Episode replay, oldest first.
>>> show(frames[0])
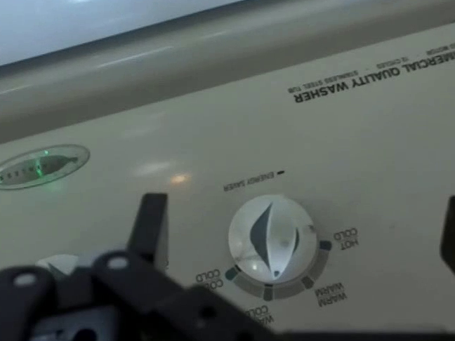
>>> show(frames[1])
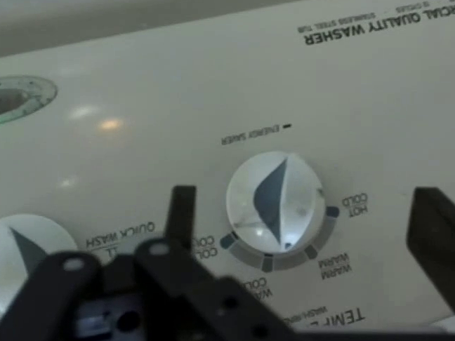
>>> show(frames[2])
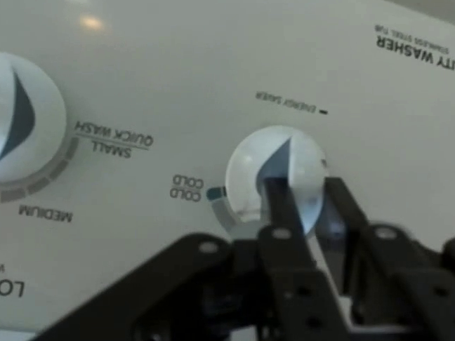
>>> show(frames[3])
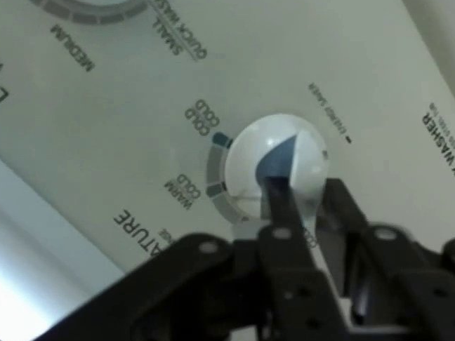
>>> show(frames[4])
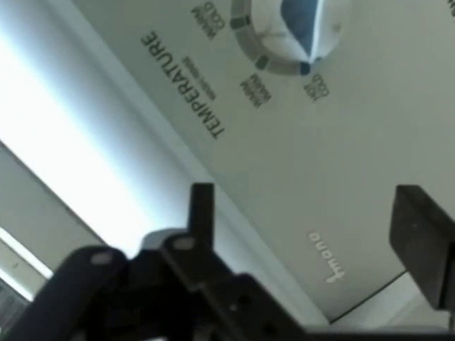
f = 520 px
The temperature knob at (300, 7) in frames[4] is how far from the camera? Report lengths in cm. 18.6 centimetres.
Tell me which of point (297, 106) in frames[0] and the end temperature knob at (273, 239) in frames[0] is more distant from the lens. Point (297, 106) in frames[0].
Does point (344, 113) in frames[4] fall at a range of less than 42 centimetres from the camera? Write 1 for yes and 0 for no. 1
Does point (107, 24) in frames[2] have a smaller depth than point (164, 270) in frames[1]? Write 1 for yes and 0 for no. 0
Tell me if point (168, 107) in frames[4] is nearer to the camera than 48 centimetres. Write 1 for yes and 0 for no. 1
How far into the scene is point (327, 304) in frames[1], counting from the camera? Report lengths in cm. 20.8 centimetres.
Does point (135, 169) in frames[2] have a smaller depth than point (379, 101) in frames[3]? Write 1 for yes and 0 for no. 1
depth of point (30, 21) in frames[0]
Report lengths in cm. 23.9 centimetres.
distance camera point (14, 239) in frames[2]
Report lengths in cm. 16.2 centimetres.
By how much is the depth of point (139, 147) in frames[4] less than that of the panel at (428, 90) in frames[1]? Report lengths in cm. 4.2 centimetres.
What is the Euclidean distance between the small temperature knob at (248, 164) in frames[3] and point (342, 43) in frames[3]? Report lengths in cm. 5.7 centimetres.
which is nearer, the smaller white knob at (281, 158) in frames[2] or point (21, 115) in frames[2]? Point (21, 115) in frames[2].
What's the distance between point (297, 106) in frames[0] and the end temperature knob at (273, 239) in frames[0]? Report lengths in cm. 7.7 centimetres.
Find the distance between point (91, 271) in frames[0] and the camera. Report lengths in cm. 11.2 centimetres.
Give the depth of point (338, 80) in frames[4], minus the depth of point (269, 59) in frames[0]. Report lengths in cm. -7.1 centimetres.
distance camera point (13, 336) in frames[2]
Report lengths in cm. 16.3 centimetres.
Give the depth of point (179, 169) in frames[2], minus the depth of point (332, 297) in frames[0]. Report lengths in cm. -5.7 centimetres.
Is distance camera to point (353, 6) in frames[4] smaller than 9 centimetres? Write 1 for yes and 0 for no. 0
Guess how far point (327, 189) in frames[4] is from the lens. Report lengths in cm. 23.5 centimetres.
